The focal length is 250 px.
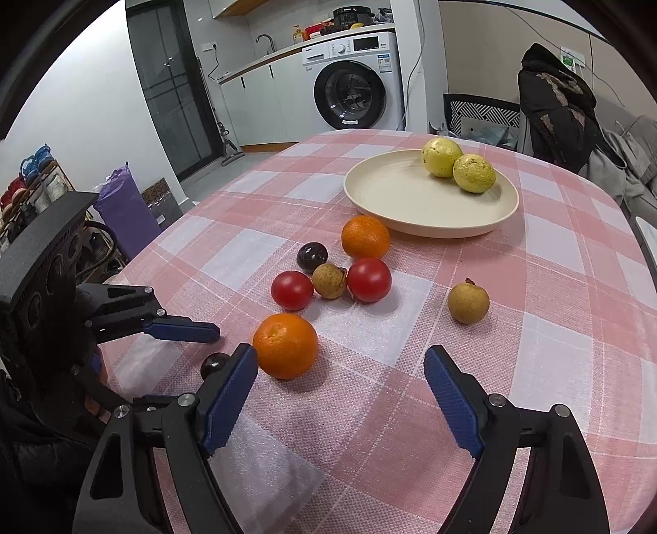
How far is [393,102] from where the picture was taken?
3.612ft

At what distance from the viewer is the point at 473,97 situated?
1.18 metres

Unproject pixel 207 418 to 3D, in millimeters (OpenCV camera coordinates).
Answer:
(-42, 43, 64)

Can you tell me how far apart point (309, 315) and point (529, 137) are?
109.9 cm

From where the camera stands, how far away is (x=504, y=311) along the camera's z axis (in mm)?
155

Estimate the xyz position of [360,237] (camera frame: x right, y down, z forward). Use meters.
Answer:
(0.016, -0.035, 0.189)

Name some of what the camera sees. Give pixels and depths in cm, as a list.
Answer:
- cream plate (393, 201): 26.4 cm

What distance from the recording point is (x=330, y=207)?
282 millimetres

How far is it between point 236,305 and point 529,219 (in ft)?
1.04

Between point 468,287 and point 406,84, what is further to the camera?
point 406,84

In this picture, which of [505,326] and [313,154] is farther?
[313,154]

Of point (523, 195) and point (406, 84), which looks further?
point (406, 84)

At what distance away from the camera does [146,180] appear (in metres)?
1.15

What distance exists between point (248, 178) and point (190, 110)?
7.546ft

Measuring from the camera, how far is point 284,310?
0.19 metres

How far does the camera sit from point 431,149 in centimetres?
26.0

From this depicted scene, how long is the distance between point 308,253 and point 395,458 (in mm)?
159

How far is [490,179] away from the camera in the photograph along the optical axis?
0.23 meters
